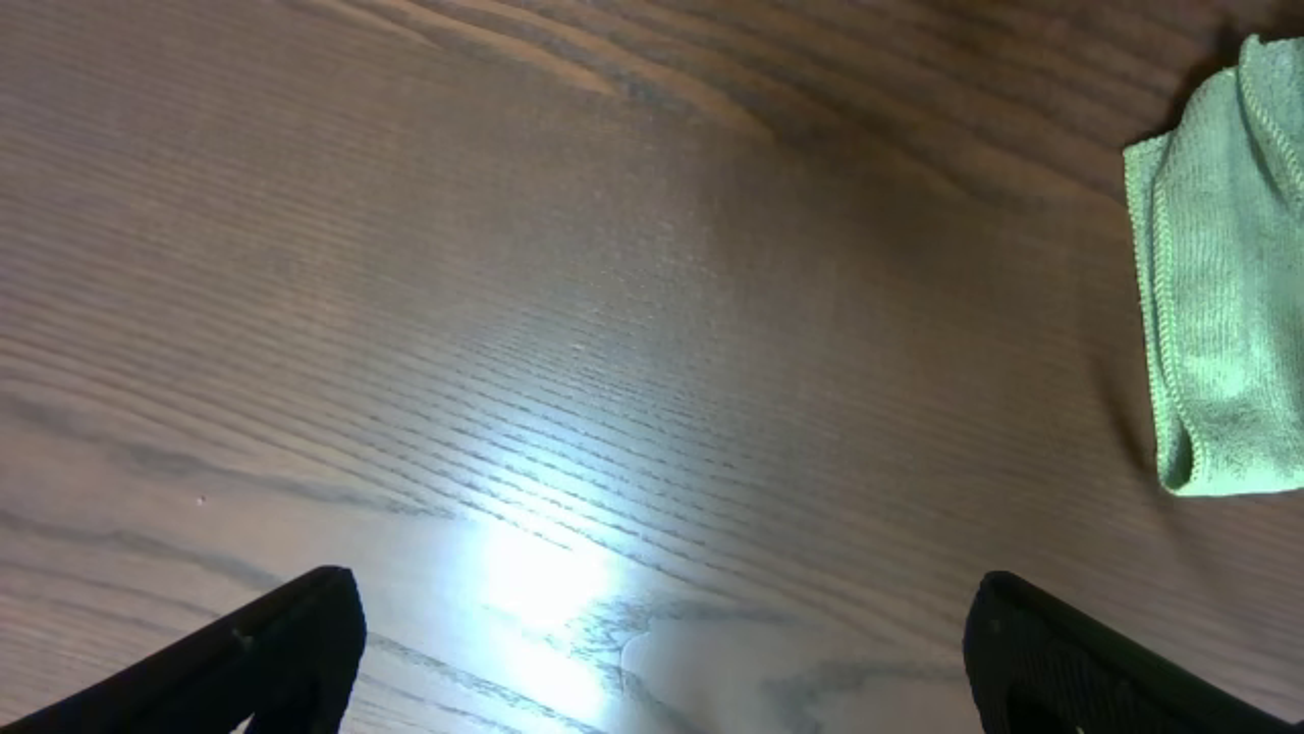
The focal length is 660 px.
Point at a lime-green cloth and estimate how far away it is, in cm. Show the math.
Pixel: (1215, 180)
Opposite edges: (1214, 78), (1214, 494)
Size in the image = 494 - 78 = 416 px
True size ≈ 15.1 cm
Distance from the camera = focal length × true size / size in the image = 660 × 15.1 / 416 = 24.0 cm
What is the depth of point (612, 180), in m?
0.26
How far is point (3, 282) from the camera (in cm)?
27.4
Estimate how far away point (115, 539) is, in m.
0.29
